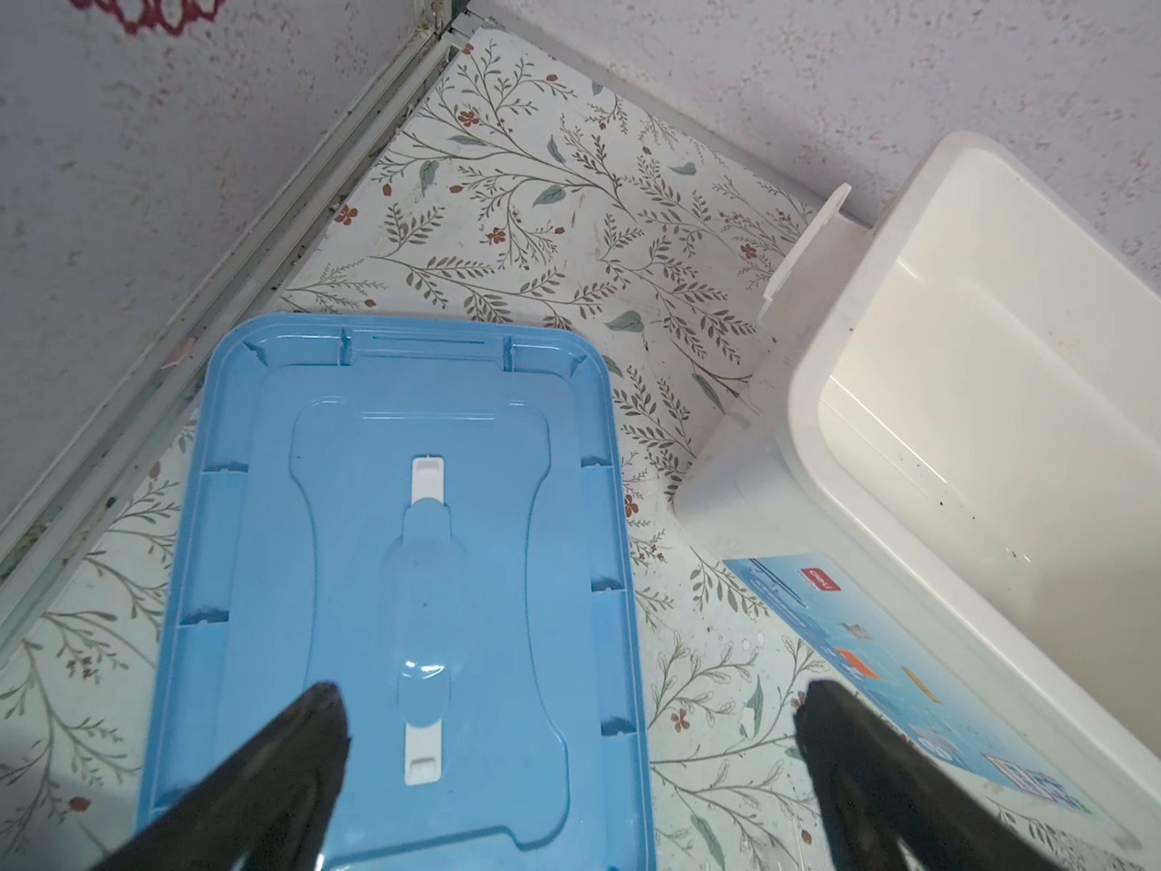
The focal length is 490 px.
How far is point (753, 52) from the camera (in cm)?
42.6
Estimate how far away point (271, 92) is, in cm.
34.6
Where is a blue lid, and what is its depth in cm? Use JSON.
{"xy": [393, 528], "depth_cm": 28.9}
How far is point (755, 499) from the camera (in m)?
0.231
